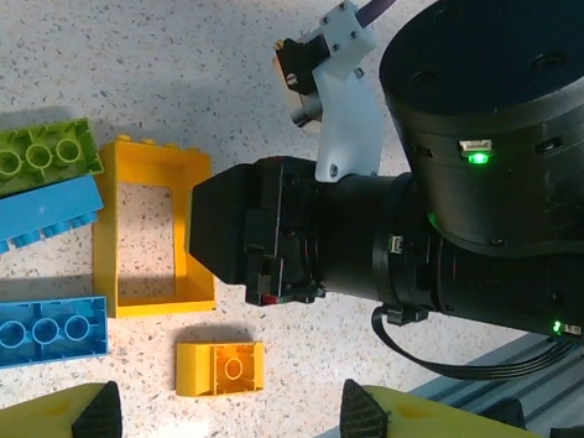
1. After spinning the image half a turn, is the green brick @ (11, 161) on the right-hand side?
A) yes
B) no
A) yes
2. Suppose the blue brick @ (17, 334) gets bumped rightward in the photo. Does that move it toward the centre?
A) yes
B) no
A) yes
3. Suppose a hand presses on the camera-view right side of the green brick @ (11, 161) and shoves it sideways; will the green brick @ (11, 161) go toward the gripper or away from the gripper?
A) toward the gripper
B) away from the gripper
B) away from the gripper
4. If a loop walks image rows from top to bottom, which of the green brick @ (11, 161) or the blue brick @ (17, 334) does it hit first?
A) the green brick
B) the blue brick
A) the green brick
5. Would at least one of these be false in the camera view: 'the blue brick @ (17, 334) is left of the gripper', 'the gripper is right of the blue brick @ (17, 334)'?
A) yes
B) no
B) no
